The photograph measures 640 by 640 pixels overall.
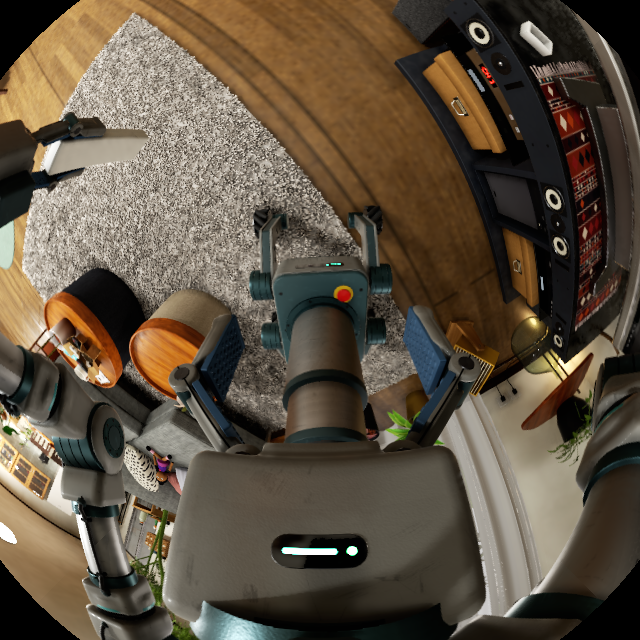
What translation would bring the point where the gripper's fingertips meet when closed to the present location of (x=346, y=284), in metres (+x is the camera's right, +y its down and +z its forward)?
(0.062, -0.088, 0.432)

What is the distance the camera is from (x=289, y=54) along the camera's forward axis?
469 mm

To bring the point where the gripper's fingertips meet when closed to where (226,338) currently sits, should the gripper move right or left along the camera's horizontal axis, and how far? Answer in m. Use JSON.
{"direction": "left", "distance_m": 0.049}

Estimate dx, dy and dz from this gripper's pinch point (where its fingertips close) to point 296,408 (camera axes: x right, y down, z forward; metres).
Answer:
(-0.040, 0.140, 0.237)

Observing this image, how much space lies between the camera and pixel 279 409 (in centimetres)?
152.1

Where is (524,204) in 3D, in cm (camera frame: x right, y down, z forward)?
(64.4, -36.4, 50.2)

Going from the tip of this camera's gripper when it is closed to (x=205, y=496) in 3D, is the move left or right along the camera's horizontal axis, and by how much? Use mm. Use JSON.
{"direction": "left", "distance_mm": 28}

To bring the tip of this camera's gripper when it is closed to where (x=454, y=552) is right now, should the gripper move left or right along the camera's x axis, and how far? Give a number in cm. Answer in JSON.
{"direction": "right", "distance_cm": 2.6}

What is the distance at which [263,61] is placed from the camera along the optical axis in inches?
18.93

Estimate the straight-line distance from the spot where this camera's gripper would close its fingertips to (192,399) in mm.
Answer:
79

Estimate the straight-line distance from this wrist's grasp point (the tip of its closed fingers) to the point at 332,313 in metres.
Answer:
0.425

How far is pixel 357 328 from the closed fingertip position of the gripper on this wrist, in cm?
50.6

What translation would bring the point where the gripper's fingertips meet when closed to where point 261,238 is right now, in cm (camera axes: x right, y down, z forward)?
(-16.4, -23.1, 49.5)

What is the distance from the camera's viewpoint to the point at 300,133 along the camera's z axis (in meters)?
0.666

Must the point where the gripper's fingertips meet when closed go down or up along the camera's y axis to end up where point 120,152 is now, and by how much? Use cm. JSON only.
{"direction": "up", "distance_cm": 21.2}

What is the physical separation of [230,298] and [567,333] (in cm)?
137.3

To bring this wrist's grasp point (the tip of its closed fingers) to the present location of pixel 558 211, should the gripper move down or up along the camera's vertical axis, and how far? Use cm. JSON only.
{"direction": "up", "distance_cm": 27.0}

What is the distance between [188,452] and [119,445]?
1.347m

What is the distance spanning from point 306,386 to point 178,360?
0.722m

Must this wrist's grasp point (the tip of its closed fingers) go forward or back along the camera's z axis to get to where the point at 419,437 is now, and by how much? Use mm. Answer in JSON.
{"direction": "back", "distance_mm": 65}
